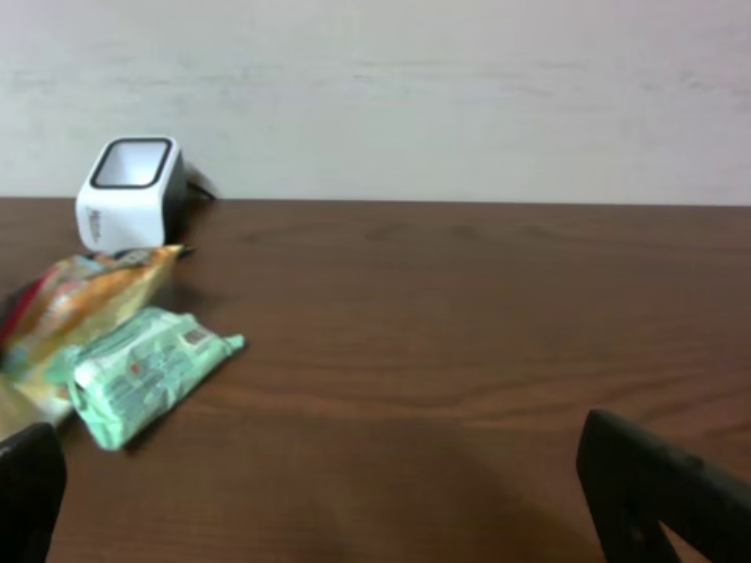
The horizontal offset in the image from the tool tip to the packet at pixel (x=129, y=374) is 11 cm to the left.
The fingertips would draw even with the packet at pixel (x=129, y=374) after a forward move of 18 cm.
